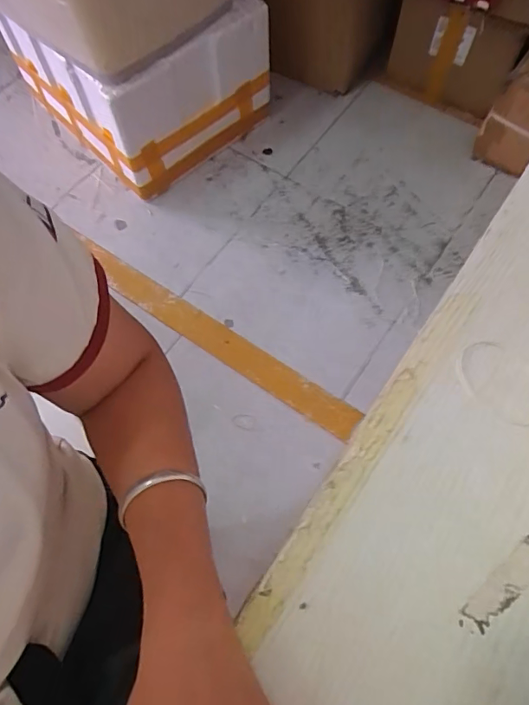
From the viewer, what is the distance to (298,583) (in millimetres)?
291

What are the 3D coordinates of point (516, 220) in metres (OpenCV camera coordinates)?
(0.195, -0.102, 0.390)

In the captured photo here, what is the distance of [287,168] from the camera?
1.377 metres

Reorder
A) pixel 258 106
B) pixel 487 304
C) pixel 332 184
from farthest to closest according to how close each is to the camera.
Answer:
pixel 258 106
pixel 332 184
pixel 487 304

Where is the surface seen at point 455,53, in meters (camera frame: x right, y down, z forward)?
(0.509, -0.795, 1.329)

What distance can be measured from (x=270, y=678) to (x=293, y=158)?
130.3cm

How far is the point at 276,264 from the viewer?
123.5 cm

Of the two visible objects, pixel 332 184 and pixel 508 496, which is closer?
pixel 508 496

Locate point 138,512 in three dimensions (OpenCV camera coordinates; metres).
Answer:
(-0.076, 0.095, 0.301)

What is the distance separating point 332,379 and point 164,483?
2.735 ft

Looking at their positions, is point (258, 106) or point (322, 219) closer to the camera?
point (322, 219)

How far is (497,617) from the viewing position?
28.1 centimetres

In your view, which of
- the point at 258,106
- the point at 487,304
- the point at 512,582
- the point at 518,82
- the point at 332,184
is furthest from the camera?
the point at 258,106

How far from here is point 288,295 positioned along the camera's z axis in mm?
1200

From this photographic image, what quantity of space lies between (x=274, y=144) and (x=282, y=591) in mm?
1319

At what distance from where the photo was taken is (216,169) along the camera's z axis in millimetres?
1383

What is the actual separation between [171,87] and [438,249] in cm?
74.0

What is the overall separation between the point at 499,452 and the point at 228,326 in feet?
2.954

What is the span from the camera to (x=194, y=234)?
4.278ft

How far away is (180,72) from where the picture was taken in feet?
3.759

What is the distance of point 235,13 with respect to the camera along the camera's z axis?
3.769ft

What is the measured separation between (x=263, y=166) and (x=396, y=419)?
1187 mm

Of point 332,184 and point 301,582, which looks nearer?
point 301,582
